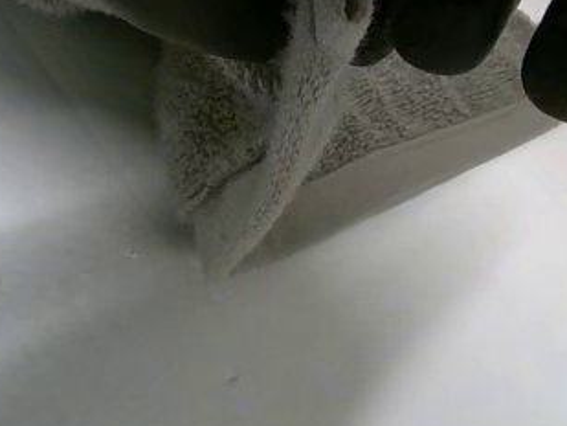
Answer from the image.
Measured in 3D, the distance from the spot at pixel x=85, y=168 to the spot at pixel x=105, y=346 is 0.05 metres.
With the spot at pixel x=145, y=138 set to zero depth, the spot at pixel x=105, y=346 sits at -0.04 metres.
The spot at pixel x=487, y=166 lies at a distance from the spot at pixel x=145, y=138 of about 0.15 metres.
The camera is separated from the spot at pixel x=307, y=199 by 0.23 metres.
